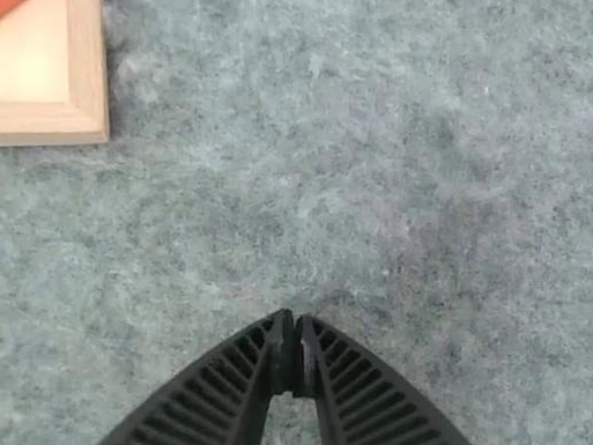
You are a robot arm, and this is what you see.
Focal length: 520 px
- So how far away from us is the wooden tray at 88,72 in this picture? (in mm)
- Close to 155 mm.
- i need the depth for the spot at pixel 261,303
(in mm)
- That's 152 mm.
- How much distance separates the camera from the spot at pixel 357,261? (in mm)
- I'd say 162 mm.
